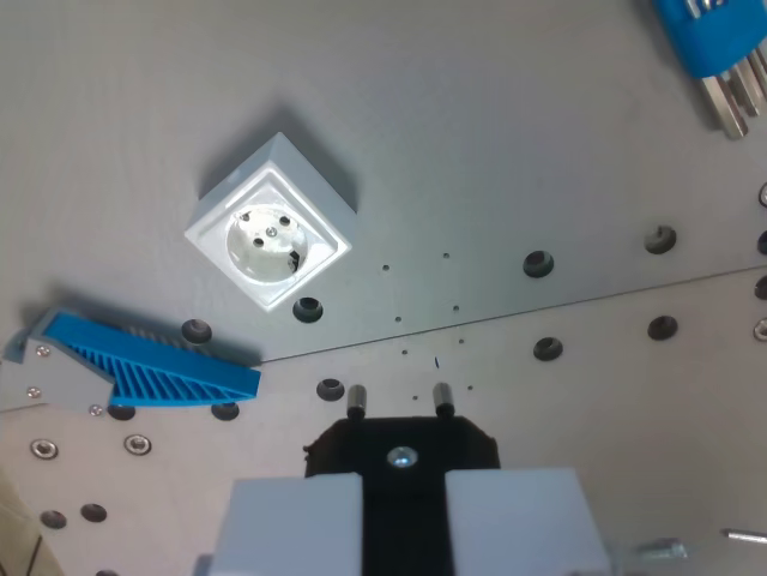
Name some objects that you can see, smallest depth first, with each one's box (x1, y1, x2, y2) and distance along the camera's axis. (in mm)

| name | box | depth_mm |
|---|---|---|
| blue hex key set | [654, 0, 767, 139] | 346 |
| blue plastic clamp | [654, 0, 767, 78] | 347 |
| white power socket | [185, 133, 356, 311] | 376 |
| blue plastic clamp | [43, 313, 260, 407] | 422 |
| metal screw | [123, 434, 152, 456] | 492 |
| metal screw | [30, 439, 59, 460] | 495 |

